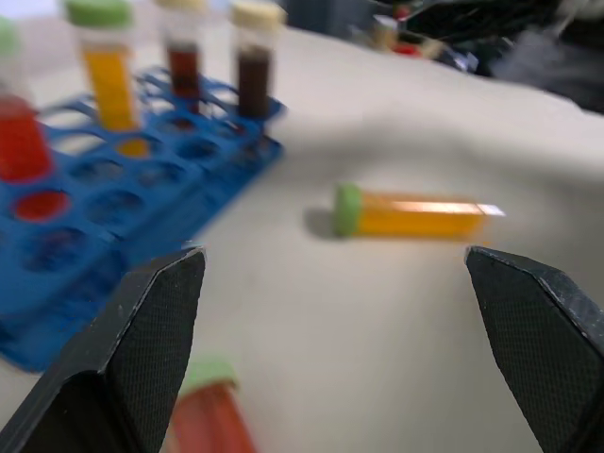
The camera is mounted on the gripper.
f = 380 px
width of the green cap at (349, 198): 1.7 cm
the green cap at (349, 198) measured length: 3.4 cm
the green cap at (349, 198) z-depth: 23.9 cm
